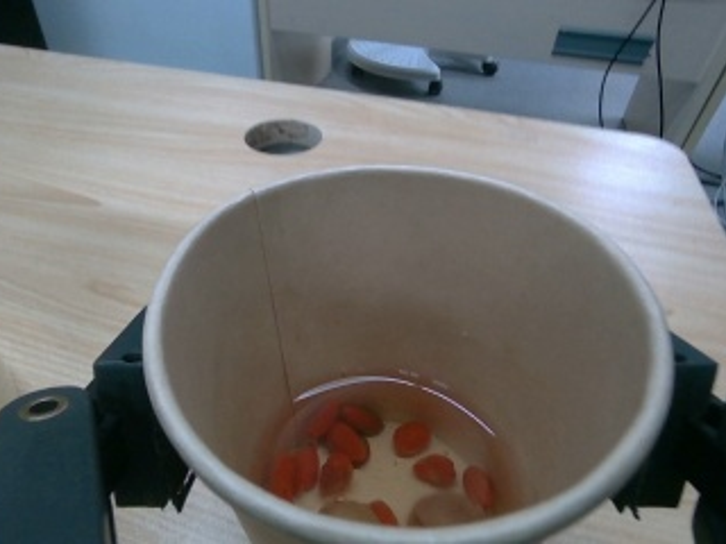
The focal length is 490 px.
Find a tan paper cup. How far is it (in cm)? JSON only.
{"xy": [366, 270], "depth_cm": 11.5}
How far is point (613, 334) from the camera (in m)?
0.076
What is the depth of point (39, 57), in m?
0.419
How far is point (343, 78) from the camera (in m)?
1.947
